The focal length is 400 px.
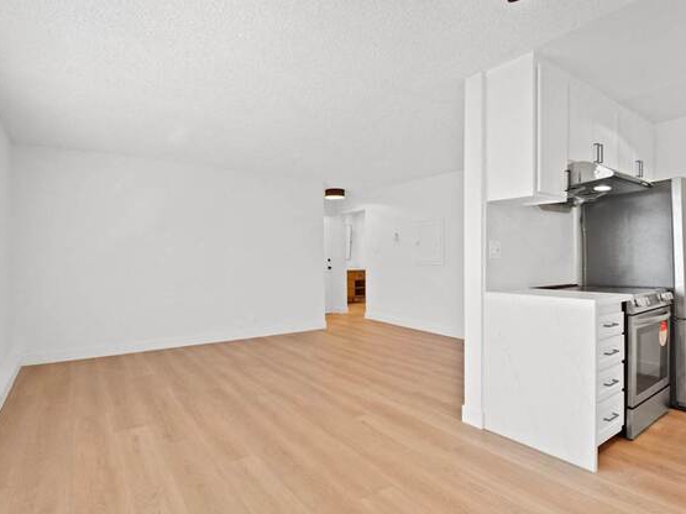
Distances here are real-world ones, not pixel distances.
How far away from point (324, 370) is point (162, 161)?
3.43m

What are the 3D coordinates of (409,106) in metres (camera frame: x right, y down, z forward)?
(0.58, -1.31, 3.50)

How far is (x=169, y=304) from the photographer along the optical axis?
5208 mm

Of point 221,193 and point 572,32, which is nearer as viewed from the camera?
point 572,32

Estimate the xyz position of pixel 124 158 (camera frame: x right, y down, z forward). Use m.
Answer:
(-2.74, -1.23, 4.92)

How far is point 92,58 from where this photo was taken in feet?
8.32

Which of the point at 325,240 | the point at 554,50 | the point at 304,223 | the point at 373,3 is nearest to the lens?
the point at 373,3

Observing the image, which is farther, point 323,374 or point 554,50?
point 323,374

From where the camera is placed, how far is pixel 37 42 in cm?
234

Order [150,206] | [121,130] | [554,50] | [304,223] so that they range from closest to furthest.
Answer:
[554,50]
[121,130]
[150,206]
[304,223]

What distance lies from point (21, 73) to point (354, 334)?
15.8 feet

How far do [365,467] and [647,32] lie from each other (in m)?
2.99

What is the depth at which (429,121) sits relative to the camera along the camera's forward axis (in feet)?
12.8

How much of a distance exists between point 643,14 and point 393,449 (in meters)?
2.81

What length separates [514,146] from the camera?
266 centimetres

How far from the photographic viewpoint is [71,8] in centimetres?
203

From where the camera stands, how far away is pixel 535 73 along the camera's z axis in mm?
2583

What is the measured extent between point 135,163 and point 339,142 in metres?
2.64

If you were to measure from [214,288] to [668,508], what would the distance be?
4992 mm

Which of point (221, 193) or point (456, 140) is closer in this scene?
point (456, 140)

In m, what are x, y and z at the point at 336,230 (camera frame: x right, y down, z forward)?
(-0.14, -0.57, 8.58)

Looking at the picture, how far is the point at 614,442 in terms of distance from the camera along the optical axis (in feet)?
8.37

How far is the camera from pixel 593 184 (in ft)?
9.37
